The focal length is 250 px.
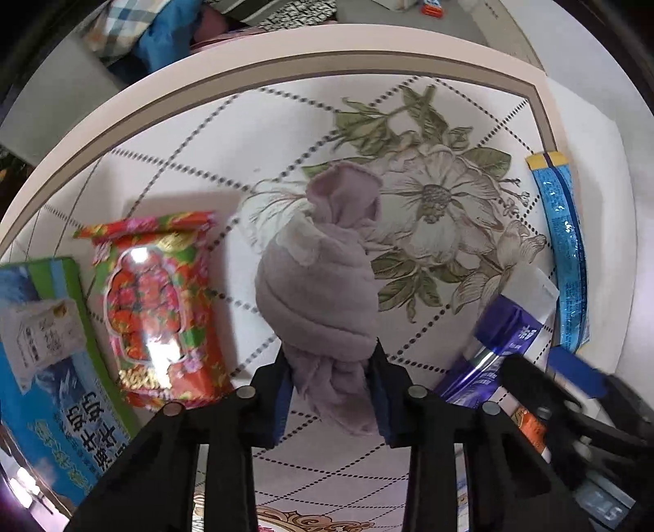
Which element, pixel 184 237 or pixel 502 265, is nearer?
pixel 184 237

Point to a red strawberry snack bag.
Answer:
(160,303)

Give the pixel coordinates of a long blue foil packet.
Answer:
[566, 262]

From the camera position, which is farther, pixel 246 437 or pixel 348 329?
pixel 348 329

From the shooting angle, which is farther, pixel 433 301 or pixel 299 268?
pixel 433 301

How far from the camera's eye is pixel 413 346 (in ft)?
0.374

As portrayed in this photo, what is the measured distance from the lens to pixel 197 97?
3.34 inches

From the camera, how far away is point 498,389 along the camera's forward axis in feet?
0.421

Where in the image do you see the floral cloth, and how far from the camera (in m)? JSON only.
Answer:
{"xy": [196, 180], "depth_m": 0.094}

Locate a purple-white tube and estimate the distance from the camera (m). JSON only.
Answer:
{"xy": [503, 327], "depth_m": 0.110}

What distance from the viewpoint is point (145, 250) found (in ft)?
0.270

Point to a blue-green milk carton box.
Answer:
(49, 352)

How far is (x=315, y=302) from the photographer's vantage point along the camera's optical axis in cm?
8.4

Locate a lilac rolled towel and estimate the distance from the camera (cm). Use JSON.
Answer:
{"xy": [317, 282], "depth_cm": 8.3}

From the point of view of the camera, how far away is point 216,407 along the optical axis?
0.068 m

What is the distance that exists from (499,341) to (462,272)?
4.7 centimetres

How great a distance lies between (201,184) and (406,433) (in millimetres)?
122

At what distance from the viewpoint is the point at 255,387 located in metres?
0.079

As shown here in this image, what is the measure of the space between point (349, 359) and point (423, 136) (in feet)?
0.337

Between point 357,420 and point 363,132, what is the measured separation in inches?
4.81

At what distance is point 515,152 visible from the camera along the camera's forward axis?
10.0 cm

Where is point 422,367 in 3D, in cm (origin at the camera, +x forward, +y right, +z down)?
(11.7, 4.8, 4.5)

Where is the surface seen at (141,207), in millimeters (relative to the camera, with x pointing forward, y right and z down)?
(93, -91, -35)
